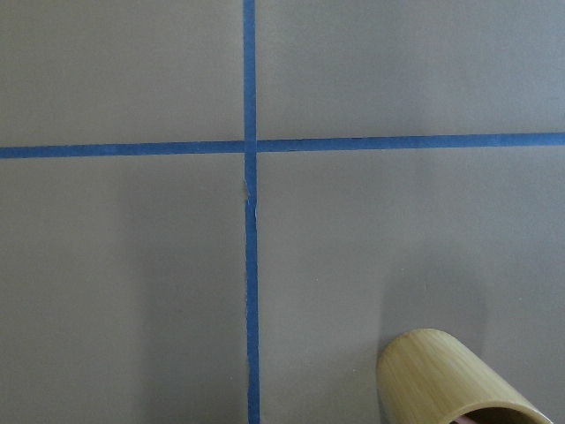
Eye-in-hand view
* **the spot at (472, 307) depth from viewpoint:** 34 centimetres
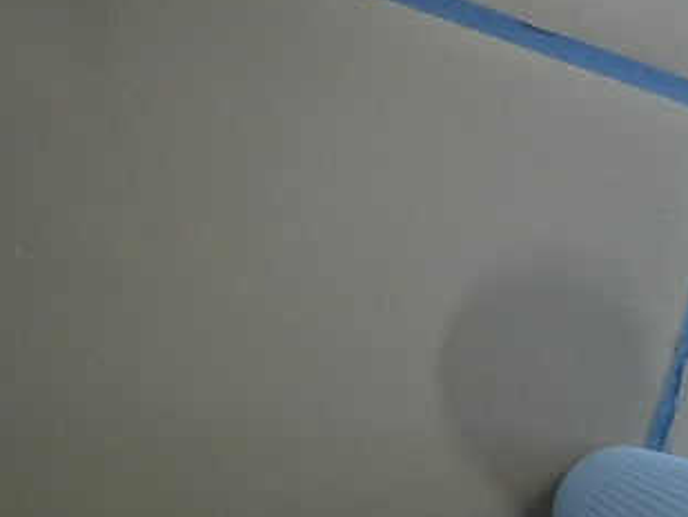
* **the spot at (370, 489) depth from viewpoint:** 40 centimetres
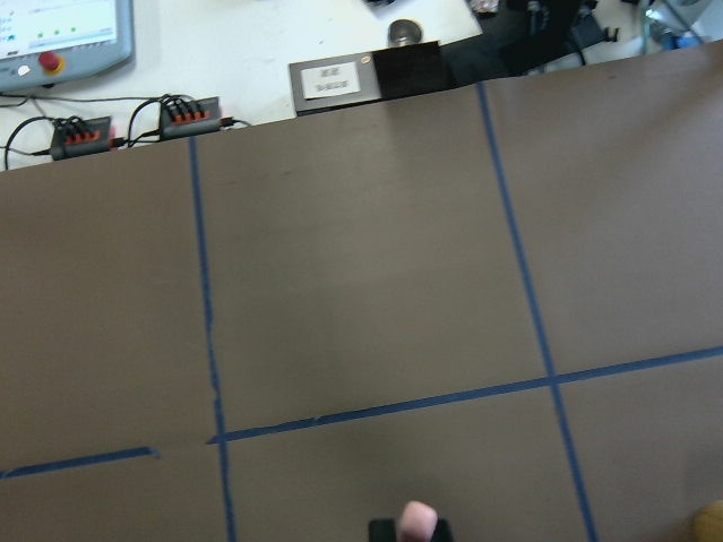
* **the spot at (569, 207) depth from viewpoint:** 66 centimetres
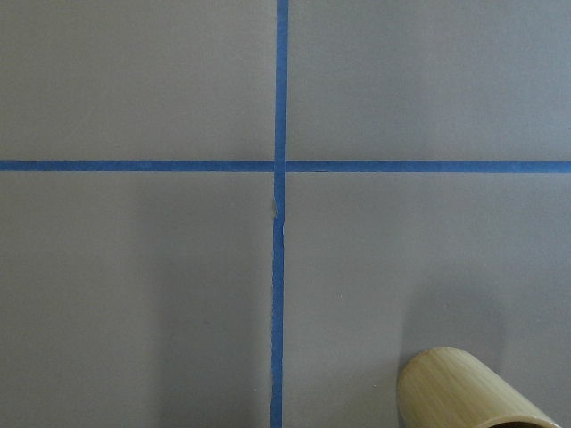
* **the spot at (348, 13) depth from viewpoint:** 36 centimetres
